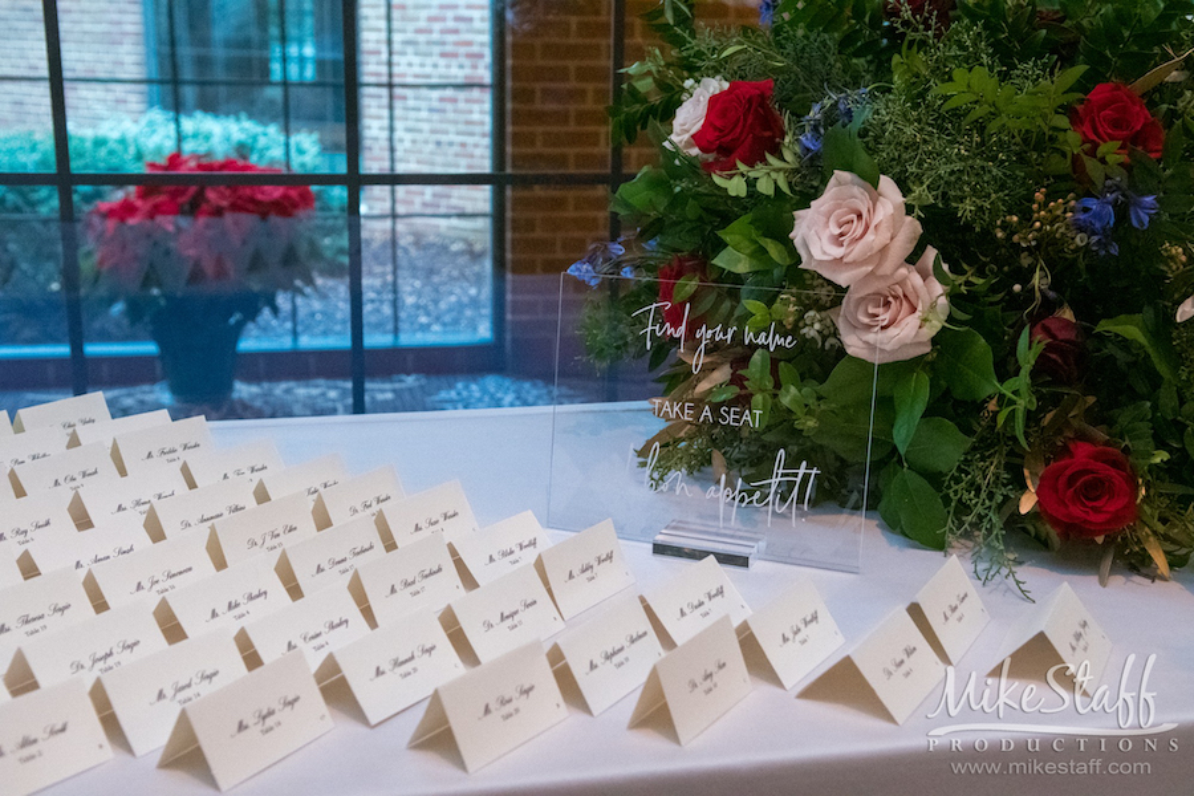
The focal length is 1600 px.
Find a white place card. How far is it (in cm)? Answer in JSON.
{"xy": [86, 648], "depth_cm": 89.1}
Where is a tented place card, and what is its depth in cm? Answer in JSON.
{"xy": [495, 707], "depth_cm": 86.5}
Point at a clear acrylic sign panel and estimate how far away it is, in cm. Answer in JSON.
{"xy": [707, 421], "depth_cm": 116.2}
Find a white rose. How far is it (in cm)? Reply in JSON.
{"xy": [855, 230], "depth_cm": 106.6}
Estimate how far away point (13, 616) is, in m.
0.928
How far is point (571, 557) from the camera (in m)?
1.033
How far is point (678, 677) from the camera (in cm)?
88.0
